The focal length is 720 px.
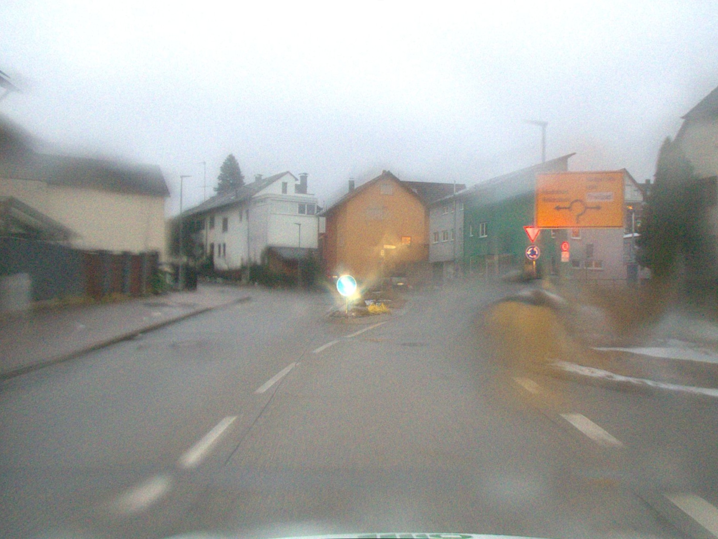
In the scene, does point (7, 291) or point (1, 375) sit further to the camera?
point (7, 291)

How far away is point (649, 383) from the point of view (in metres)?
9.62

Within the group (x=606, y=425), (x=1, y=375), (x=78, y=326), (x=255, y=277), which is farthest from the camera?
(x=255, y=277)

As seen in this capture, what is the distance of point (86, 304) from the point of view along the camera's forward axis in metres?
25.4

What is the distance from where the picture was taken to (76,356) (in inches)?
513

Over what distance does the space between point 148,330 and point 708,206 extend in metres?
27.0

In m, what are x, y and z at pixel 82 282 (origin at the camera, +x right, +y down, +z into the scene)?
(-9.42, 0.42, 24.97)

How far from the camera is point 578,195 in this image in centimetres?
1574

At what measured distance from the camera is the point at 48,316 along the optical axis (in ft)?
70.5

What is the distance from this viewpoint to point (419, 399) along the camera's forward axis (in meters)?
8.66

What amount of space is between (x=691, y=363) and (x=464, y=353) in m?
4.82

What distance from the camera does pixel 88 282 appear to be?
26.0 m

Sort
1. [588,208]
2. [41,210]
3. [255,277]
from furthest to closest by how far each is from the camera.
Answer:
[255,277] > [41,210] > [588,208]

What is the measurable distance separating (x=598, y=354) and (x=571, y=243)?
33.2 m

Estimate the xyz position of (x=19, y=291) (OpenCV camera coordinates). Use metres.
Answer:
(-9.12, 0.57, 19.71)

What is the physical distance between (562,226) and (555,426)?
9.15 m

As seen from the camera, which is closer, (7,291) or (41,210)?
(7,291)

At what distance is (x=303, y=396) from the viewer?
29.3ft

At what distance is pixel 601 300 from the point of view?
1324 cm

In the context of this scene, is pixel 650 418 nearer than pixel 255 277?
Yes

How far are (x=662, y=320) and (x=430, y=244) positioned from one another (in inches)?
2373

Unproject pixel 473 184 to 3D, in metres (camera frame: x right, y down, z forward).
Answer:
(2.55, -1.80, 16.04)

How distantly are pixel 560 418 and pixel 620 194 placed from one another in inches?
356
